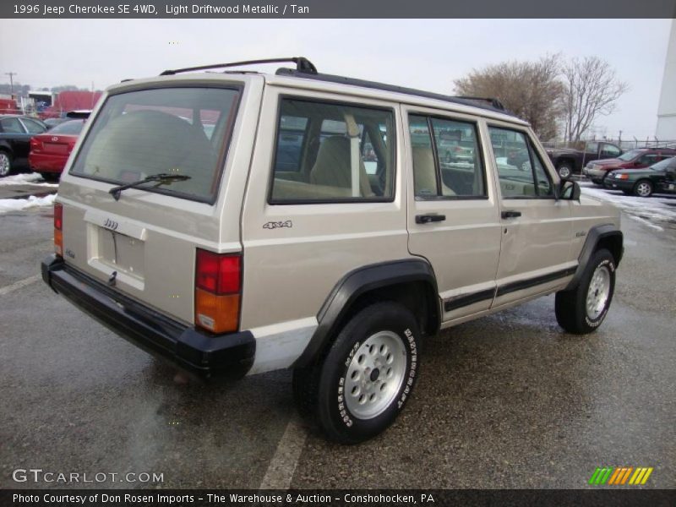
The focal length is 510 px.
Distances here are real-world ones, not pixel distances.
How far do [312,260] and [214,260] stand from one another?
1.52ft

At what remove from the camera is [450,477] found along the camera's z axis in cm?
254

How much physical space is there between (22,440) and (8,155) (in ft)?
40.4

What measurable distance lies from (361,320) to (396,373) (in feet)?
1.73

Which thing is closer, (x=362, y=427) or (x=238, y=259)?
(x=238, y=259)

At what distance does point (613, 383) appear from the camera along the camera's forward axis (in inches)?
143

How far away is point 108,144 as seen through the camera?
9.50ft

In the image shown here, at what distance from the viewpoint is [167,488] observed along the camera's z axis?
2338mm

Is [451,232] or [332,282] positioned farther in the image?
[451,232]

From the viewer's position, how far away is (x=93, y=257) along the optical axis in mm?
2770

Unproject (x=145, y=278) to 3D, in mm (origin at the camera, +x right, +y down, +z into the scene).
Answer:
(-913, 118, 2424)

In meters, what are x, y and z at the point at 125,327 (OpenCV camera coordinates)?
(-1.02, 0.36, 2.46)

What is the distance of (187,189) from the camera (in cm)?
229

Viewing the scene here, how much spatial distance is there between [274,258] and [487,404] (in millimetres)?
1860

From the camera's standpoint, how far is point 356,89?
2.58 m

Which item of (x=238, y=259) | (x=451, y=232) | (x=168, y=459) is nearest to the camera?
(x=238, y=259)

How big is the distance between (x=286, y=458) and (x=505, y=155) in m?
2.44

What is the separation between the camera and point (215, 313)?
2.13 meters

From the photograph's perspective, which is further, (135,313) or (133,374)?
(133,374)

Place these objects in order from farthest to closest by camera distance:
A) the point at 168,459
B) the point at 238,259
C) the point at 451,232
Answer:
the point at 451,232, the point at 168,459, the point at 238,259

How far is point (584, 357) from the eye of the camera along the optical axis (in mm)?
4055

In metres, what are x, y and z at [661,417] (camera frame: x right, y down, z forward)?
(2.03, 1.02, 3.20)

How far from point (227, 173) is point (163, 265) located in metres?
0.55
